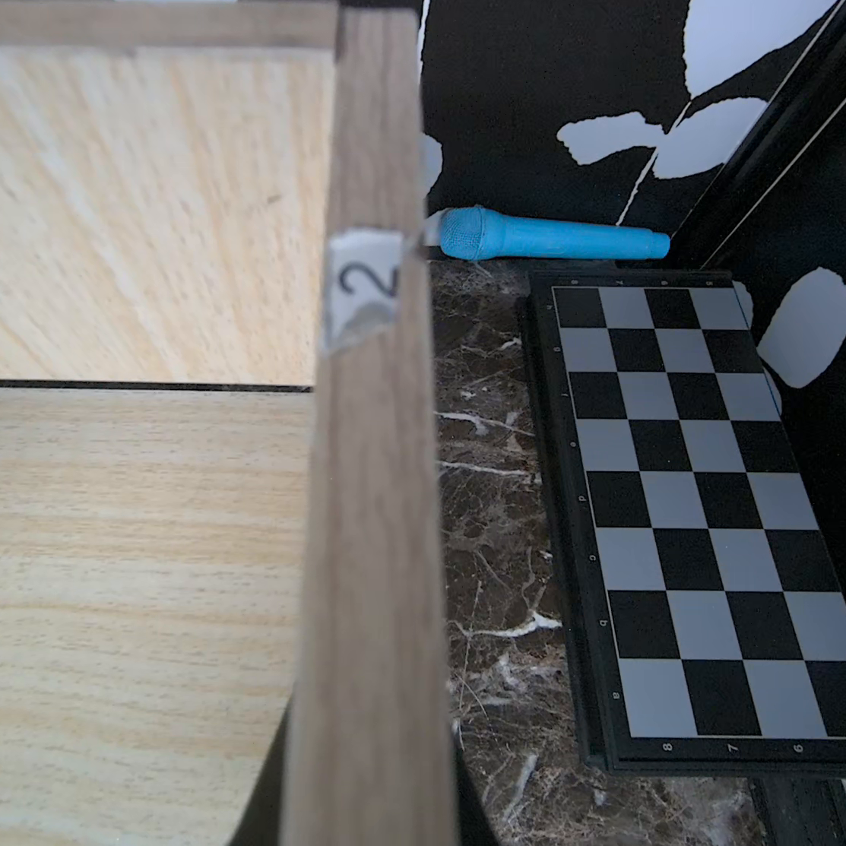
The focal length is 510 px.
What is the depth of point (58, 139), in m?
0.09
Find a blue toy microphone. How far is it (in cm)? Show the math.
Pixel: (479, 232)
Endpoints: (439, 232), (660, 232)
Size in pixels = 660 − 439 = 221 px
Actual size ≈ 22.6 cm
Distance = focal length × actual size / size in pixels = 510 × 22.6 / 221 = 52.2 cm
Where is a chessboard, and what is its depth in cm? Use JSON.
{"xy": [722, 676], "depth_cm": 32.4}
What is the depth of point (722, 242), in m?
0.50
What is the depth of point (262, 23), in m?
0.08
